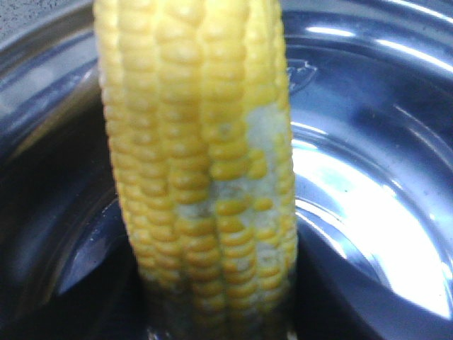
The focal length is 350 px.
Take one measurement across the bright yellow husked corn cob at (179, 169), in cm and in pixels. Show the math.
True span ≈ 4.3 cm
Opposite edges: (114, 174), (291, 162)
Apparent span = sqrt((291 - 114)^2 + (174 - 162)^2) = 177 px
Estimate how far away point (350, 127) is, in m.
0.152
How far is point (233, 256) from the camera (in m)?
0.082
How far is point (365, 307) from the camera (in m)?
0.071
